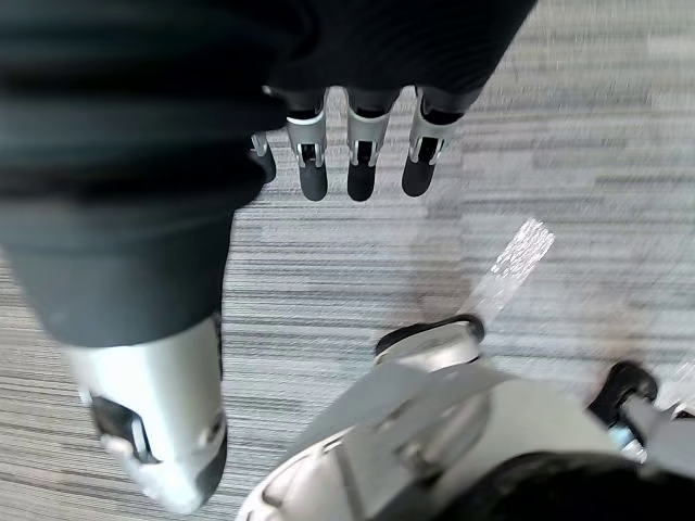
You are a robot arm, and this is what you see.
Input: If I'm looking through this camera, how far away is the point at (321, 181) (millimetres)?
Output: 196
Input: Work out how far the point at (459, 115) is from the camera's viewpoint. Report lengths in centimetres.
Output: 12.3
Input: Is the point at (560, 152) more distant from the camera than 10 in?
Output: Yes
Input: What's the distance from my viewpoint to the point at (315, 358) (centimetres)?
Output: 55.0
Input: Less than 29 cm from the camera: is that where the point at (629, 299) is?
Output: No
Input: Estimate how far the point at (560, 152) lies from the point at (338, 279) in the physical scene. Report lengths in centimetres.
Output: 40.3
